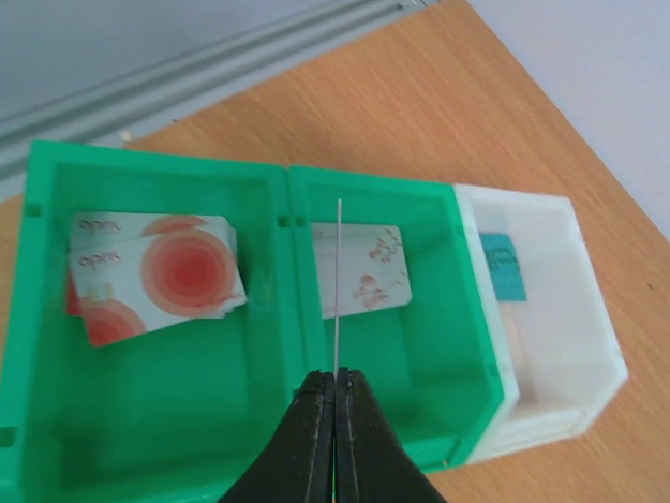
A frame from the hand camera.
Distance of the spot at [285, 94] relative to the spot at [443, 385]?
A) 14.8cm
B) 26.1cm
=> B
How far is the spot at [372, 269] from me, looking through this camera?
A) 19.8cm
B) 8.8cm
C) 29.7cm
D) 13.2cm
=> C
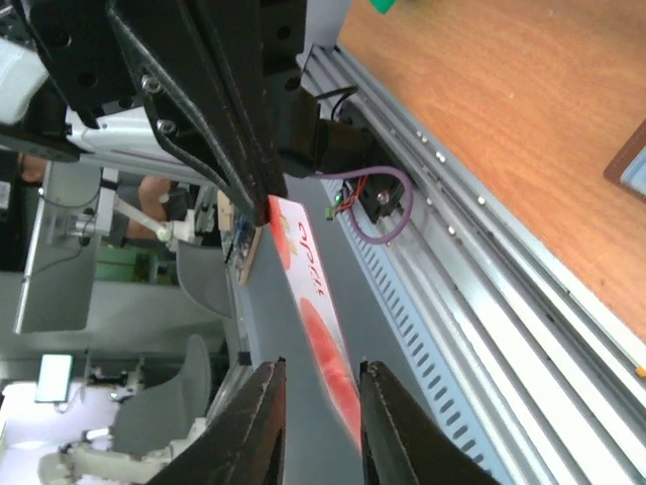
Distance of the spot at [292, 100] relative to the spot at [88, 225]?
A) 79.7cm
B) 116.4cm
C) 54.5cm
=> A
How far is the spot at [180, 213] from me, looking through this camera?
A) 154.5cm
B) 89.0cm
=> A
